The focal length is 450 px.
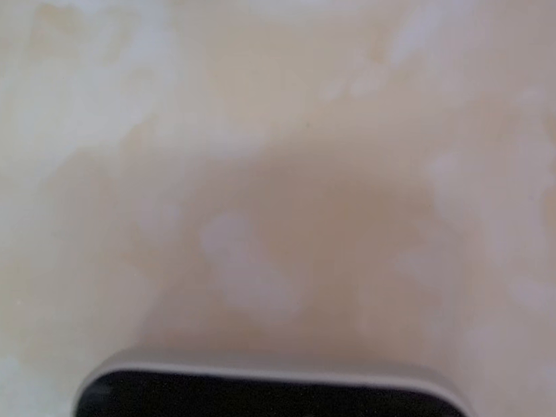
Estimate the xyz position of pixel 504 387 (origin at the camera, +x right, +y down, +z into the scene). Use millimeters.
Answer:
(47, 35, 94)

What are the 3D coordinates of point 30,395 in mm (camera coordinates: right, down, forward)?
(-52, 36, 92)

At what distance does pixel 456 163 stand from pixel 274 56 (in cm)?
4.2

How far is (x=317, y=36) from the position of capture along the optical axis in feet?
0.300

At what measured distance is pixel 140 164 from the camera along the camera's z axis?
91 mm

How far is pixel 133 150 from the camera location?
91 millimetres

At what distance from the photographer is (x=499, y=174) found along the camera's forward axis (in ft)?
0.305

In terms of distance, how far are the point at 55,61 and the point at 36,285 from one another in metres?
0.043

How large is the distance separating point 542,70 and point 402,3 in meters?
0.031

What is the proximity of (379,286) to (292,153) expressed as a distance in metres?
0.031

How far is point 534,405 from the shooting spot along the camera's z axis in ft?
0.310

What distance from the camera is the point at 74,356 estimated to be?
92 millimetres

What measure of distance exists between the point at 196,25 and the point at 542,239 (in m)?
0.081

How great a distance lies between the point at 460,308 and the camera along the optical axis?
0.094 metres

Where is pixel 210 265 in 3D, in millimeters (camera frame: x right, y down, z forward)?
(-14, 11, 92)

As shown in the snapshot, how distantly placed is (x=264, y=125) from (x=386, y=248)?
3.4 cm

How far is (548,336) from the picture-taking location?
94mm

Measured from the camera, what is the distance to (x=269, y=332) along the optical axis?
0.093 m
